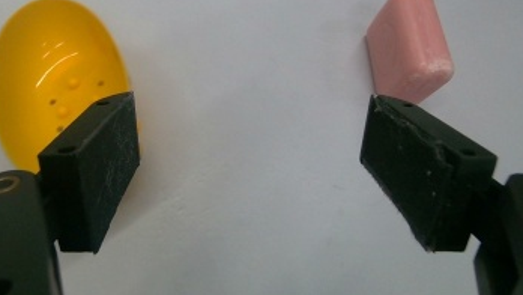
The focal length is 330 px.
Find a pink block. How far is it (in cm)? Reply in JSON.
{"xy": [409, 44], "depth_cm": 21.5}
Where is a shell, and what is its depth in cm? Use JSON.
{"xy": [50, 72], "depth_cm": 21.0}
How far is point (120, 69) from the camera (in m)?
0.191
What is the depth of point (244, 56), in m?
0.261
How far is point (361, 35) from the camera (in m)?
0.278
